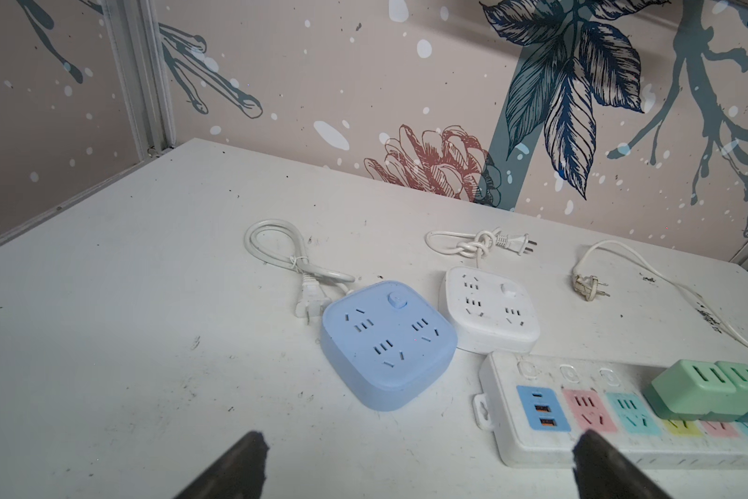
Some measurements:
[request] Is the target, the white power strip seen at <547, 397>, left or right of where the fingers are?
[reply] right
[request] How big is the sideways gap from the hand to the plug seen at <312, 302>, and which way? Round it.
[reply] left 9 centimetres
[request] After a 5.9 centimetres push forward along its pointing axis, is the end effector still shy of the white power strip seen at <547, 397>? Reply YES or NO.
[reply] YES
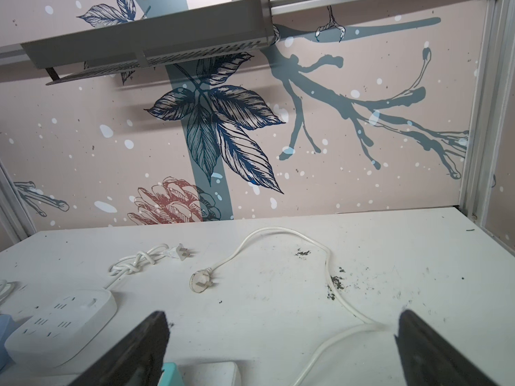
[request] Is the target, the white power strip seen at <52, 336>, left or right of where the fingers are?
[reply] left
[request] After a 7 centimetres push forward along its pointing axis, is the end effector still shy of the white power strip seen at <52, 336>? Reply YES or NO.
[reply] YES
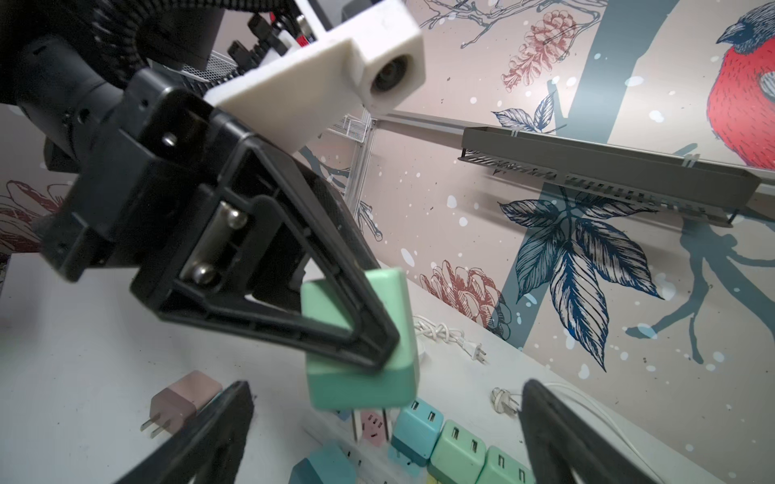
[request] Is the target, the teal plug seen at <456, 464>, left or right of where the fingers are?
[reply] right
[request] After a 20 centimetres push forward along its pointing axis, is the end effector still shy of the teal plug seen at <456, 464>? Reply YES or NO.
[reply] NO
